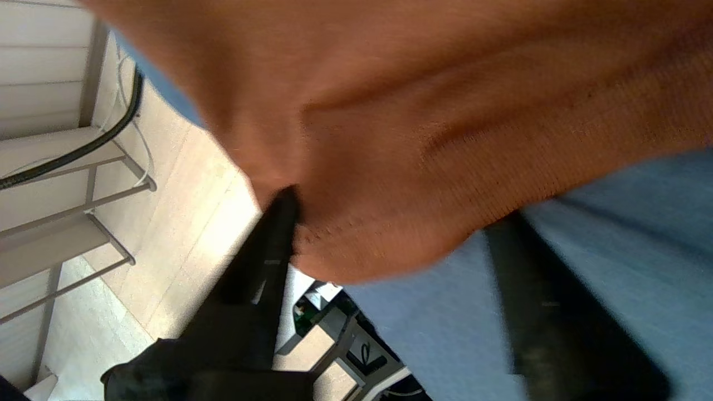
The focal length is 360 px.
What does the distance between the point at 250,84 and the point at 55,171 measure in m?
1.295

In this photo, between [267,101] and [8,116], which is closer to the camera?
[267,101]

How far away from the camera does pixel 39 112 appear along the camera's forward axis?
3.586 ft

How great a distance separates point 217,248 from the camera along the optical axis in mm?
1196

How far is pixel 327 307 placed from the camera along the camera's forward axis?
0.739 metres

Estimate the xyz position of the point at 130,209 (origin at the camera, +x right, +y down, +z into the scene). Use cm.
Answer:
(-86.6, 2.9, 134.8)

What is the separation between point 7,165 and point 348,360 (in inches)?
44.53

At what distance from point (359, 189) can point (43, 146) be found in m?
1.419

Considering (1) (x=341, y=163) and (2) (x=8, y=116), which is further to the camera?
(2) (x=8, y=116)

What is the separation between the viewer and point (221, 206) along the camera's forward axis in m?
1.109

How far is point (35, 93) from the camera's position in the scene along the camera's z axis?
1036 mm

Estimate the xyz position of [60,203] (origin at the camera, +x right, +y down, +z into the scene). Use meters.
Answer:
(-1.103, 0.008, 1.311)

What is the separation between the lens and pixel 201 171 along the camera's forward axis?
108.9cm

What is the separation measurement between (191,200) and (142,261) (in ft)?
1.664

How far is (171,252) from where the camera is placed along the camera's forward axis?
52.34 inches

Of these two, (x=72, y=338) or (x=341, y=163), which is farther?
(x=72, y=338)

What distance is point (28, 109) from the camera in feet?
3.481
